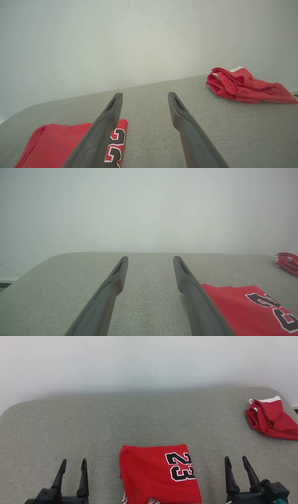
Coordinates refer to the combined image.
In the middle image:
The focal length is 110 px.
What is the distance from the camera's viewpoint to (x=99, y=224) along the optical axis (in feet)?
1.86

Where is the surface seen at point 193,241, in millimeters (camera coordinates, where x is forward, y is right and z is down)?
(650, 251, -91)

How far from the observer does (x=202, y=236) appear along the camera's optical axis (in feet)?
2.11

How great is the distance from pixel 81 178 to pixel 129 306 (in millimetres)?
570

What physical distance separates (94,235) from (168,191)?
427 mm

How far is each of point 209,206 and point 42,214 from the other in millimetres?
832

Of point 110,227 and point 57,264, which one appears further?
point 110,227

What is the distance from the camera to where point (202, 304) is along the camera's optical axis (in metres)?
0.07

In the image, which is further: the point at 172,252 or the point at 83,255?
the point at 172,252

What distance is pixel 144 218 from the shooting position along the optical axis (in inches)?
22.53

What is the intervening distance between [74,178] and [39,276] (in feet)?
1.41

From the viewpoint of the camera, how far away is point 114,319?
0.676 feet

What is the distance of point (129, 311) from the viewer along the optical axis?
221 millimetres

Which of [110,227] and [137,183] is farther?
[110,227]

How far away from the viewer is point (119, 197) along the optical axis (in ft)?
1.72

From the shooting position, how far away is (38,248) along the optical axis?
0.59 meters

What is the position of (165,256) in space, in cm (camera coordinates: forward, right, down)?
(44.2, 6.1, -0.3)
